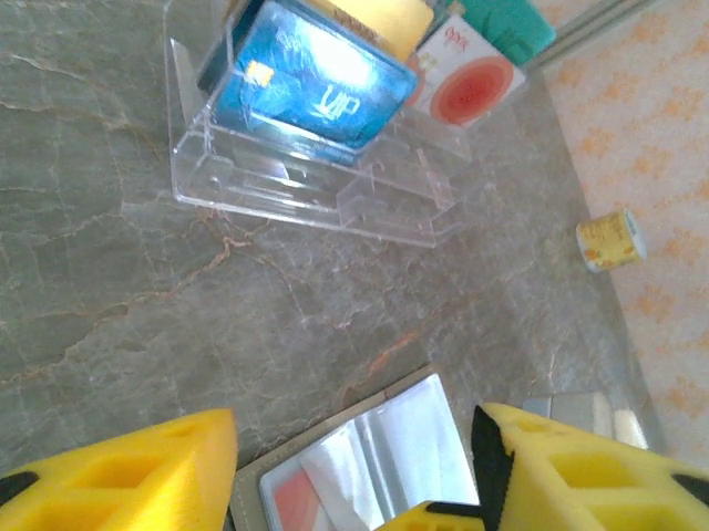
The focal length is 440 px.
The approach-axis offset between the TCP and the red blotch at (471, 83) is 8.2 inches.
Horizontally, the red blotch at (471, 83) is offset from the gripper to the right.
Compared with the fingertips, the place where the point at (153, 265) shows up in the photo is higher.
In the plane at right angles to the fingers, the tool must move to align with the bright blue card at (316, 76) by 0.7 inches to the left and 2.5 inches up.
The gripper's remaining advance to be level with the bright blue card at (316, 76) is 5.3 inches.
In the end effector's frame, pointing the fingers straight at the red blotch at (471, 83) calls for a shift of 2.7 inches to the right and 2.3 inches up.
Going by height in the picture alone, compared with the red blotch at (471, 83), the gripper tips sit lower.
